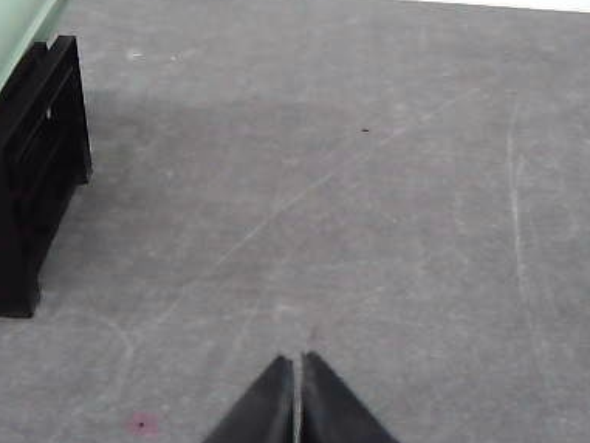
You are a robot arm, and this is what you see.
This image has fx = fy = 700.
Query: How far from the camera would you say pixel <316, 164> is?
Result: Pixel <316, 164> appears at a camera distance of 40.9cm.
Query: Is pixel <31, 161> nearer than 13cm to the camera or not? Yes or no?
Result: No
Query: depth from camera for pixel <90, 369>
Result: The camera is separated from pixel <90, 369> by 27.1cm.
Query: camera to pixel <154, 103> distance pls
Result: Pixel <154, 103> appears at a camera distance of 46.2cm.
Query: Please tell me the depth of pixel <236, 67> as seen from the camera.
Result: Pixel <236, 67> appears at a camera distance of 52.0cm.
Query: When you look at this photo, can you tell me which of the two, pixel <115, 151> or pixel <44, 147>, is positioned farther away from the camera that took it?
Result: Of pixel <115, 151> and pixel <44, 147>, the more distant from the viewpoint is pixel <115, 151>.
